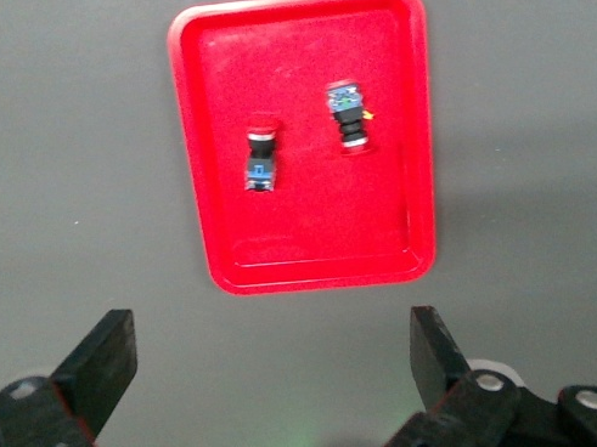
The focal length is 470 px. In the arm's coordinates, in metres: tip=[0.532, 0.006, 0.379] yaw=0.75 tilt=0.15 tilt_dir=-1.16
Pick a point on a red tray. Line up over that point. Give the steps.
Red tray: pixel (399, 210)
Spot straight below the gripper: (311, 139)
Offset right in the image ≈ 0.103 m
Offset up in the image ≈ -0.086 m
Image right, in the arm's axes = (cos(yaw), sin(yaw)) = (cos(0.75), sin(0.75)) = (0.732, 0.682)
Image up, in the arm's axes = (-sin(yaw), cos(yaw)) = (-0.682, 0.732)
Move = offset right × image right + offset up × image up = 0.103 × (0.732, 0.682) + (-0.086) × (-0.682, 0.732) = (0.134, 0.007) m
New position = tip + move = (0.532, 0.006) + (0.134, 0.007) = (0.666, 0.013) m
Length of the move = √(0.134² + 0.007²) = 0.134 m
Lined up before the move (within 0.02 m)? 0.134 ≥ 0.02, so no
